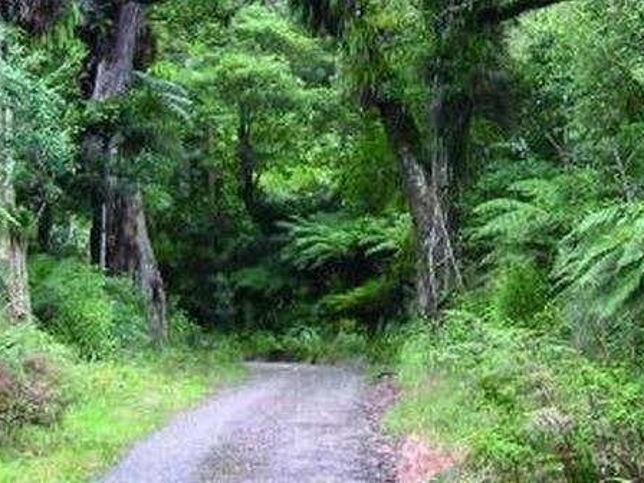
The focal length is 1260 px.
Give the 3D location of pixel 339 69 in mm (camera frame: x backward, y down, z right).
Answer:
(-20055, -2726, 286)

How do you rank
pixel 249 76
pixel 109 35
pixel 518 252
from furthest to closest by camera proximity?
pixel 249 76 → pixel 109 35 → pixel 518 252

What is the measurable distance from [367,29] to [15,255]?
537cm

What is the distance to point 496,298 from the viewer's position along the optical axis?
601 inches

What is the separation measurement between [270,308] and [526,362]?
24.0m

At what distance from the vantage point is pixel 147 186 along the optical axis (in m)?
22.5

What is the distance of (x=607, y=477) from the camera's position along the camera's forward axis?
7202 mm

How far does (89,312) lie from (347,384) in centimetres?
414

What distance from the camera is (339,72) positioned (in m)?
20.2

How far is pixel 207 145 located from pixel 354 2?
15.8m

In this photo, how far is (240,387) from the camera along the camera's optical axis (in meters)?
18.7

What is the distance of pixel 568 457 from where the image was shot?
7546mm

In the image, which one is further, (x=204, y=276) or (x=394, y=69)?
(x=204, y=276)

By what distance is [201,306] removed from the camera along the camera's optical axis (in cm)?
3184

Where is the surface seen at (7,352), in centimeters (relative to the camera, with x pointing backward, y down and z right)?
(-1151, 100, -282)

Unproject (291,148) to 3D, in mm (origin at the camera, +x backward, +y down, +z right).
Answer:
(-33635, -2464, -818)

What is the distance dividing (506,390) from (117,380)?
727 cm

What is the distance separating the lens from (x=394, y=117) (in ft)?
64.1

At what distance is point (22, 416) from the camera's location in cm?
1128

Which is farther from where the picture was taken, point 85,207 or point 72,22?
point 85,207

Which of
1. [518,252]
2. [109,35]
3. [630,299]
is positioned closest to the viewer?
[630,299]

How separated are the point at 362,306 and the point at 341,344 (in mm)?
1097

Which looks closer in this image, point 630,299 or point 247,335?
point 630,299
